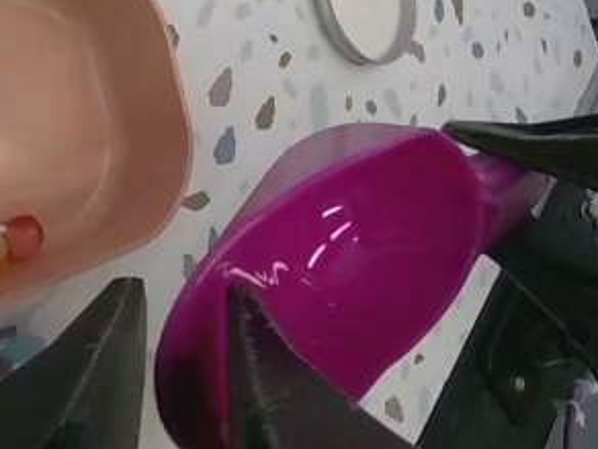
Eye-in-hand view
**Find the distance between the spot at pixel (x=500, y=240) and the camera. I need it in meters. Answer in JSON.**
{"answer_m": 0.259}

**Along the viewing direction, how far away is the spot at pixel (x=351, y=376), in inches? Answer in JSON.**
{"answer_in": 7.4}

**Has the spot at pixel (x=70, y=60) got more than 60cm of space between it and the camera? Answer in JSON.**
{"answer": false}

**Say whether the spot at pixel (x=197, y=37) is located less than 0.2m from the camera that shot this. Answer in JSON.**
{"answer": false}

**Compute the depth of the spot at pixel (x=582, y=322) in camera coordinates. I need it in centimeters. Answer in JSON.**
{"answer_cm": 23.6}

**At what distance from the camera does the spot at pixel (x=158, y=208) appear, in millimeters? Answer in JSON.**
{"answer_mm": 278}

